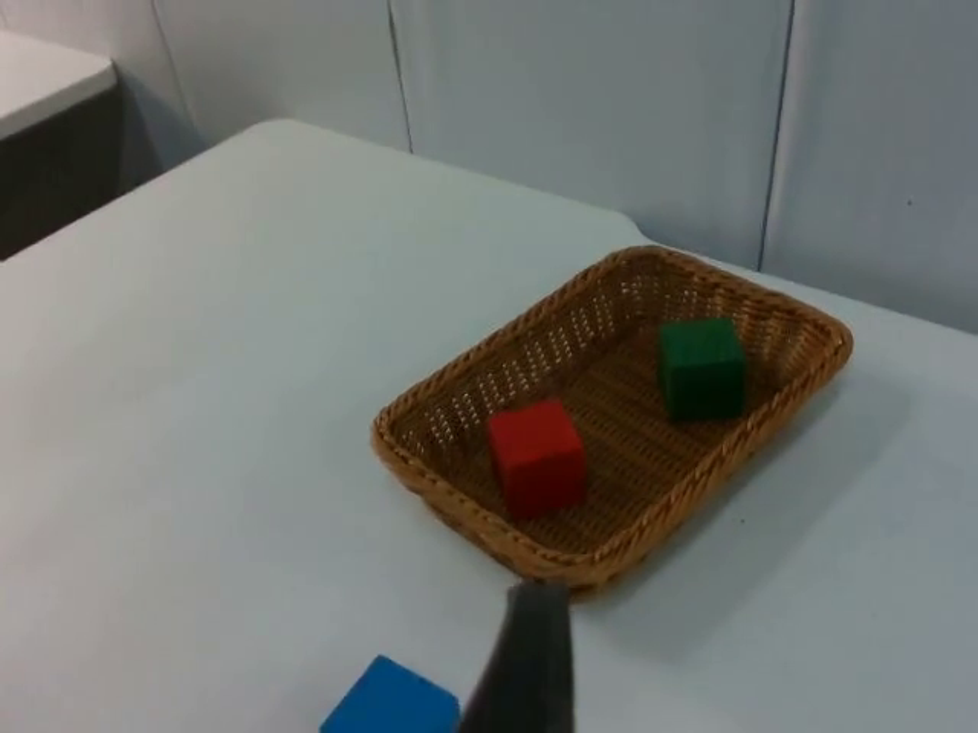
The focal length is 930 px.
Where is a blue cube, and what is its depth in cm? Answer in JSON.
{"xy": [391, 701], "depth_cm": 45.8}
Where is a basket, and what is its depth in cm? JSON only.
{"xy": [582, 347], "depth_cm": 69.5}
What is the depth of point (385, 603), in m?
0.562
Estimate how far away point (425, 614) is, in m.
0.553
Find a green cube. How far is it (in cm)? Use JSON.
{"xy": [700, 351], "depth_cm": 61.2}
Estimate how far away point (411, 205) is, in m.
0.916
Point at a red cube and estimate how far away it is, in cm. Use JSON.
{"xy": [535, 442], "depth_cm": 56.2}
